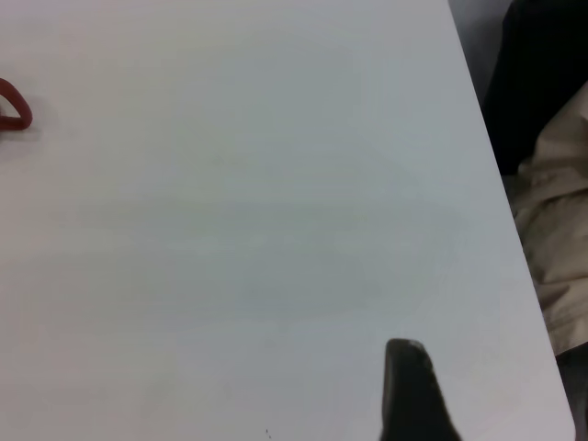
the point at (x=310, y=161) or the point at (x=324, y=379) in front	the point at (x=324, y=379)
distance the point at (x=107, y=320) to the point at (x=286, y=34)	0.37 meters
distance camera to the point at (x=469, y=152)	0.57 meters
Distance (the point at (x=469, y=152), the point at (x=287, y=226))	0.21 meters
the point at (x=107, y=320) z-depth	0.45 meters
estimated 3D distance, the point at (x=324, y=379) to the point at (x=310, y=161)	0.21 meters
